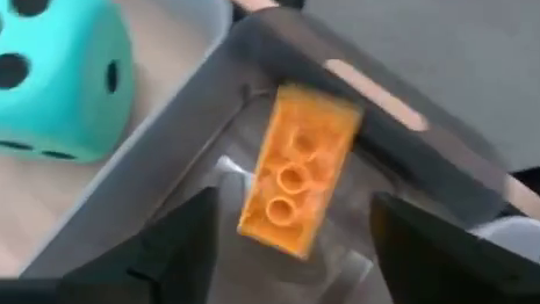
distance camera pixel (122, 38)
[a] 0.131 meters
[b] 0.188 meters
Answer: [b] 0.188 meters
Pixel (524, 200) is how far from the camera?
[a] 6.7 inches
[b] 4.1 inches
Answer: [a] 6.7 inches
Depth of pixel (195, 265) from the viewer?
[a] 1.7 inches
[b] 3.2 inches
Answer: [b] 3.2 inches
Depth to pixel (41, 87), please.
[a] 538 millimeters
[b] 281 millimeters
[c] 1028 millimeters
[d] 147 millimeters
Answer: [d] 147 millimeters
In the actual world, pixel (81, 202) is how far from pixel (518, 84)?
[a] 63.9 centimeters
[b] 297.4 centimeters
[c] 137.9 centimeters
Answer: [c] 137.9 centimeters
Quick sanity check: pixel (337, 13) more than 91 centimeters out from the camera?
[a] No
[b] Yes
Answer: [b] Yes
